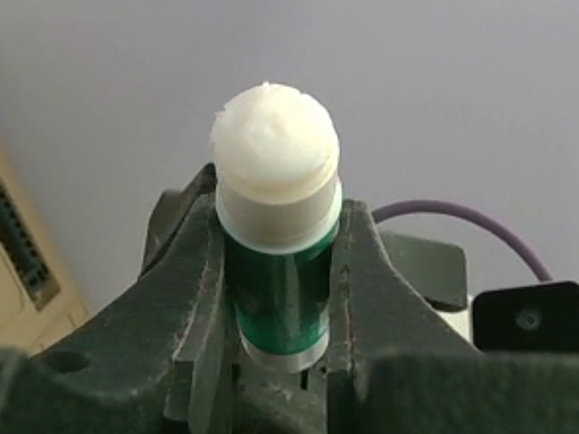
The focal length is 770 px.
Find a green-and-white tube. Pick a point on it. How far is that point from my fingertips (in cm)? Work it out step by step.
Where the fingertips would meet: at (289, 215), depth ≈ 14.9 cm
Green-and-white tube: at (275, 146), depth ≈ 10.6 cm
Ahead = object depth - fingertip depth = 10.6 - 14.9 = -4.3 cm
Right of the fingertips ≈ 0.0 cm
Down from the fingertips ≈ -1.5 cm
Distance = √(ahead² + right² + down²) = √((-4.3)² + 0.0² + (-1.5)²) = 4.6 cm
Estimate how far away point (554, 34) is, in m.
0.812
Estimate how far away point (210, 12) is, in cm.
80.3
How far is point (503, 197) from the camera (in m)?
0.824
